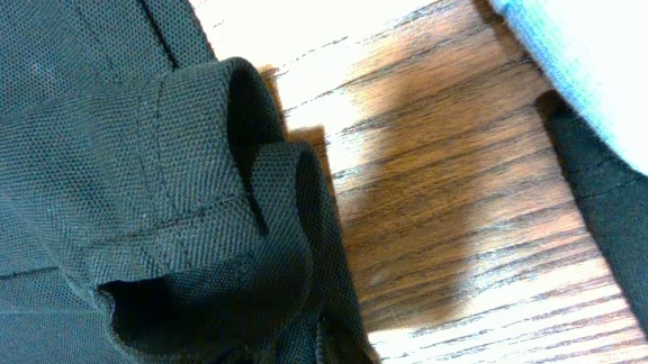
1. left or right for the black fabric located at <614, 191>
Right.
